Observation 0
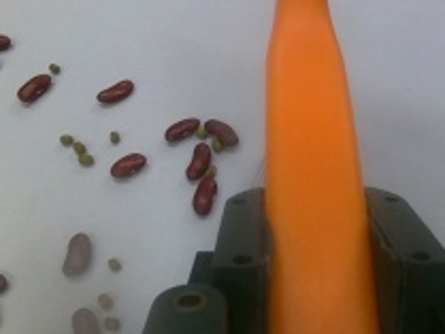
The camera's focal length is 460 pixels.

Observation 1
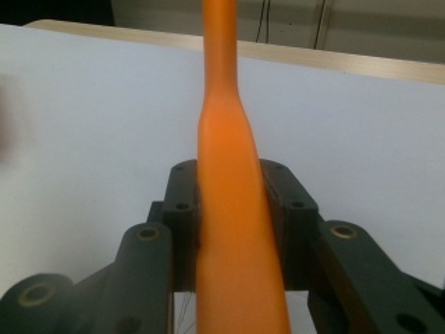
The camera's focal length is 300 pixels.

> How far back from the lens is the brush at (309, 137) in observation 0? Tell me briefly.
I'd estimate 0.083 meters.
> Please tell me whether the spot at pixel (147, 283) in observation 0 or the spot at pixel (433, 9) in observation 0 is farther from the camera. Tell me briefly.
I think the spot at pixel (433, 9) in observation 0.
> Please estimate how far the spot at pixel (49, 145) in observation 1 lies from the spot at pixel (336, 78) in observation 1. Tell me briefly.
0.290 meters
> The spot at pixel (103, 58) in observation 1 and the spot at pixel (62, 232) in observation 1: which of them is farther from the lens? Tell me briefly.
It would be the spot at pixel (103, 58) in observation 1.
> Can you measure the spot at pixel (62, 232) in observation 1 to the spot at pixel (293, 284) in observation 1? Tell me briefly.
It comes to 0.158 meters.
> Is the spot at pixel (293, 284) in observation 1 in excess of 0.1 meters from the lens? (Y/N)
N
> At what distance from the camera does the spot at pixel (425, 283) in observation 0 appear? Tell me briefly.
The camera is 0.069 meters from the spot at pixel (425, 283) in observation 0.
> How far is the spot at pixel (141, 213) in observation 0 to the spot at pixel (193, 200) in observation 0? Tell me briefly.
approx 0.020 meters
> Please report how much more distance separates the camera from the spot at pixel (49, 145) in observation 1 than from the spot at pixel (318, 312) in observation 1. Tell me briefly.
0.179 meters behind.
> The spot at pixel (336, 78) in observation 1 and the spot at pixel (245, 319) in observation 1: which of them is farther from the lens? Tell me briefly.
The spot at pixel (336, 78) in observation 1.
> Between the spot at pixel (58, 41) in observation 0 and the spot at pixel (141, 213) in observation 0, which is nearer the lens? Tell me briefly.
Pretty sure it's the spot at pixel (141, 213) in observation 0.
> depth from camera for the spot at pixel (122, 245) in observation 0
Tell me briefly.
About 0.173 meters.
